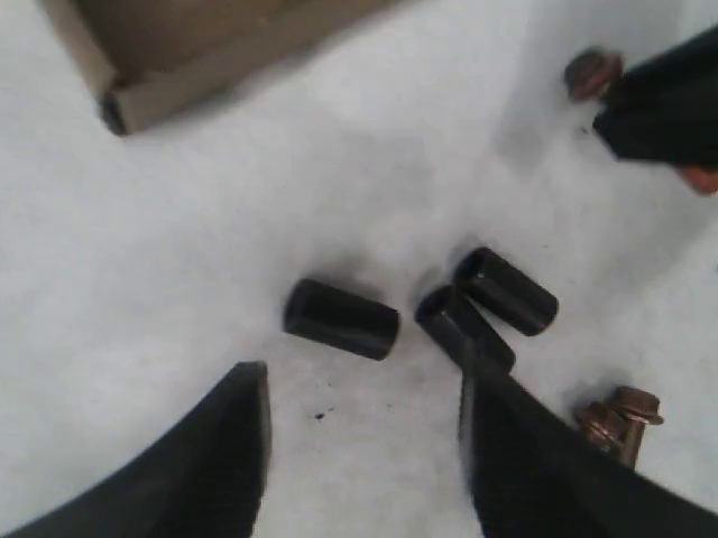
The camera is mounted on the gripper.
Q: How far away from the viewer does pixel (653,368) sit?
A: 23.3 centimetres.
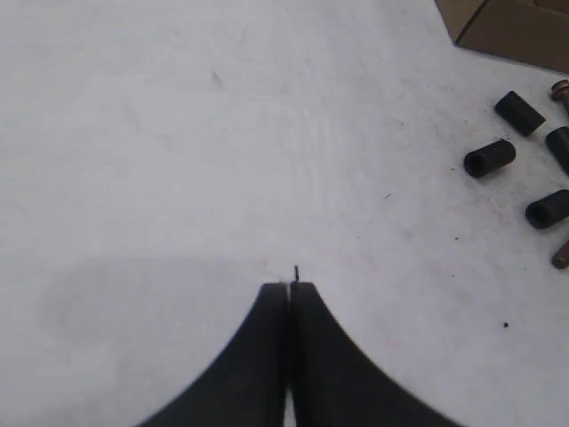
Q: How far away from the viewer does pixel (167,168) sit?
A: 20.9 centimetres.
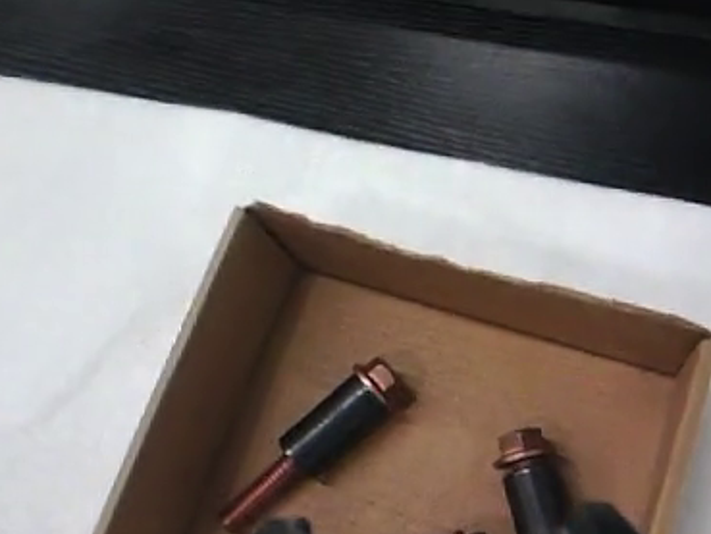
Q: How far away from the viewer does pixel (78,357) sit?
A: 34.3 centimetres.
